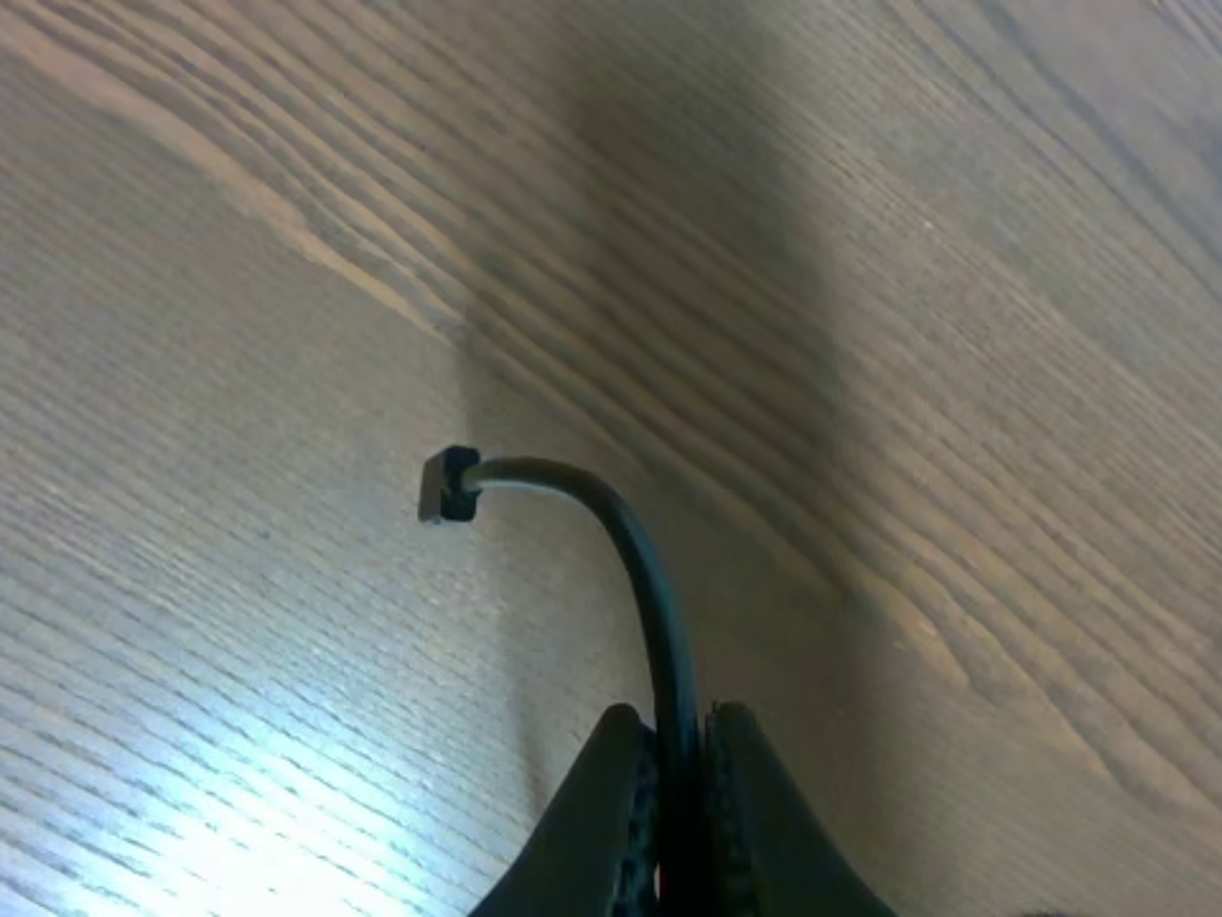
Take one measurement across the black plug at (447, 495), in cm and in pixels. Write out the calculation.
Physical size ≈ 2.2 cm
Opposite edges: (446, 522), (451, 448)
Size in the image = √((451 − 446)² + (522 − 448)²) = 74 px
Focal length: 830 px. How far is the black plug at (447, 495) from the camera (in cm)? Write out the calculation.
Distance = focal length × physical size ÷ size in the image = 830 × 2.2 ÷ 74 = 24.7 cm
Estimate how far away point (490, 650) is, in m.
0.25
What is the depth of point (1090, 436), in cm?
31.7
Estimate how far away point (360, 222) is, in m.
0.25
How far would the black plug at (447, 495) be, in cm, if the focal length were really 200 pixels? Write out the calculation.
Distance = focal length × physical size ÷ size in the image = 200 × 2.2 ÷ 74 = 5.9 cm
